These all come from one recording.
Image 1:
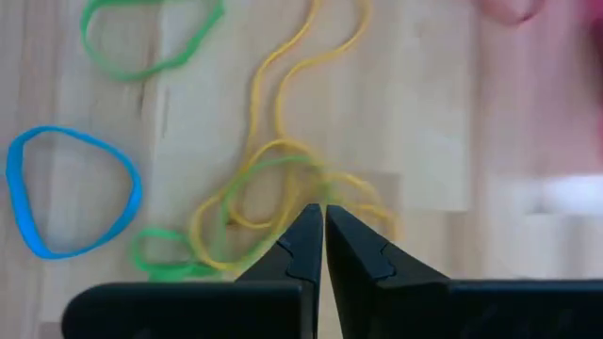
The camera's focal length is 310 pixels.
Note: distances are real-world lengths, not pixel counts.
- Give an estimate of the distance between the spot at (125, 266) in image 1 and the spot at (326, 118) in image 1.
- about 0.127 m
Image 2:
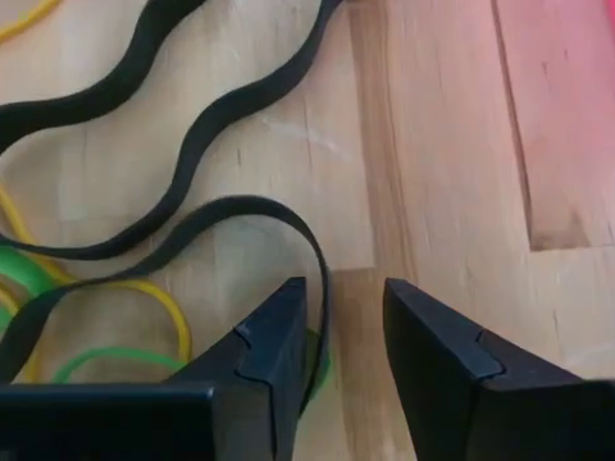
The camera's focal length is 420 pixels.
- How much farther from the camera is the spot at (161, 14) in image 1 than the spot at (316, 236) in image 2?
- 0.040 m
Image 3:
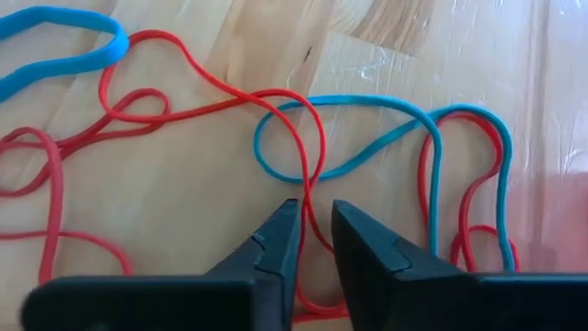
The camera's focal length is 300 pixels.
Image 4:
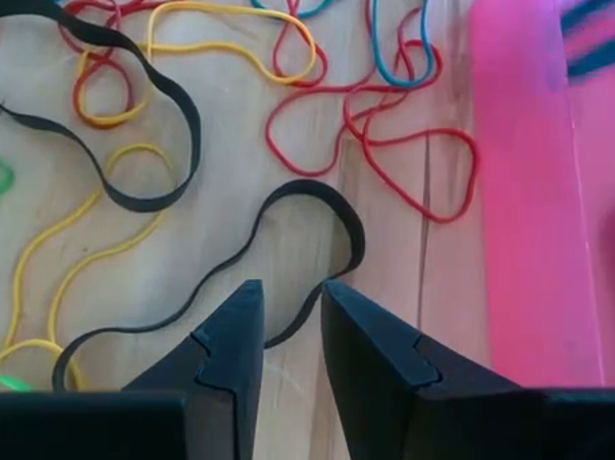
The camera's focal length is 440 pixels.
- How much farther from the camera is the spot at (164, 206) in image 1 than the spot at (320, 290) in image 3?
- 0.051 m
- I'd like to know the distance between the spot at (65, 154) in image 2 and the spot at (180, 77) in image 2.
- about 0.039 m
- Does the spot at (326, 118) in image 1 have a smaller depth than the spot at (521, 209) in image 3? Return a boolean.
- false
